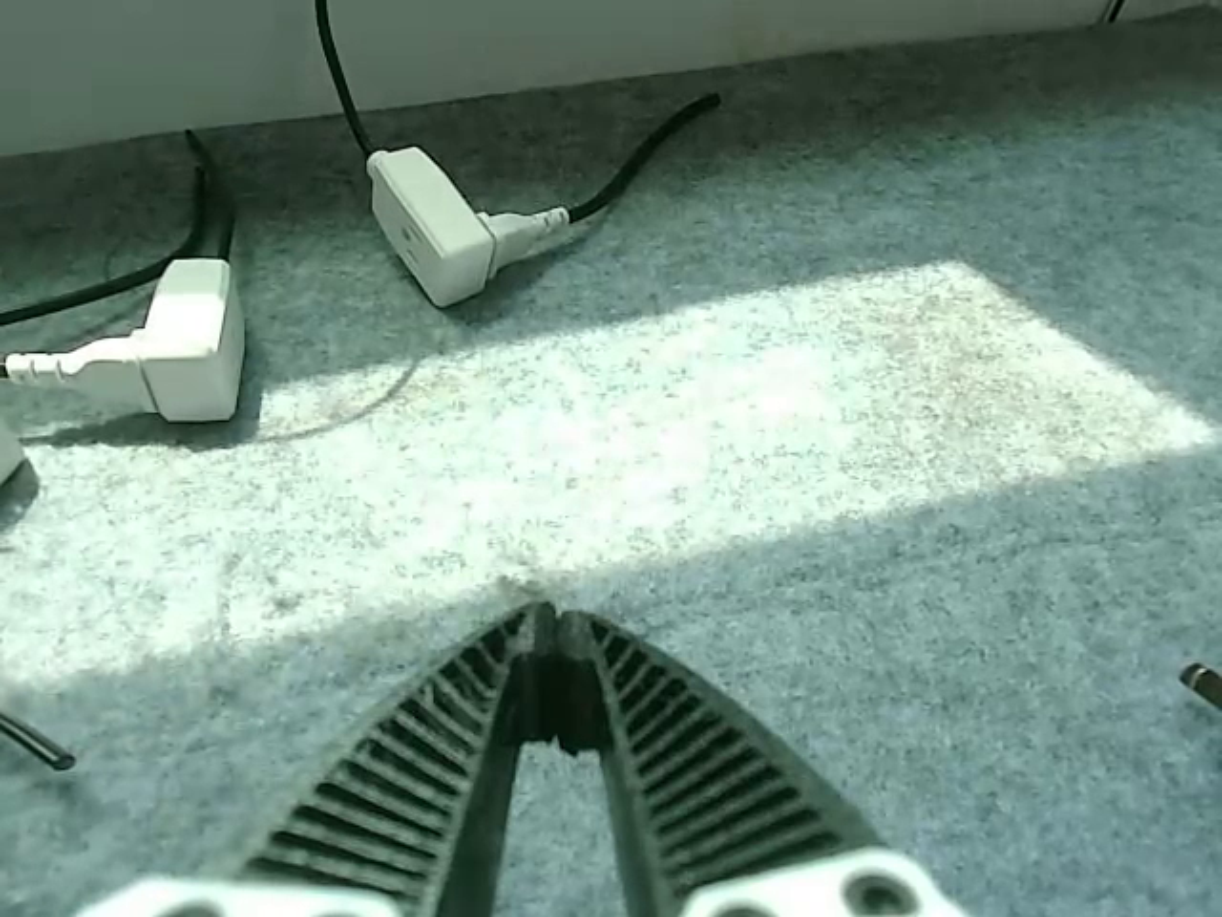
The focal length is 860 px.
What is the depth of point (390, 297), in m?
0.308
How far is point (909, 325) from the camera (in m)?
0.295
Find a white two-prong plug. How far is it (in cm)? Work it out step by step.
Location: (451, 247)
Edges: (417, 148), (506, 265)
Size in pixels = sqrt((506 - 417)^2 + (265 - 148)^2) = 147 px
Physical size ≈ 4.9 cm
Distance = focal length * physical size / size in pixels = 860 * 4.9 / 147 = 28.7 cm
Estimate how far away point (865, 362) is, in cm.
28.2
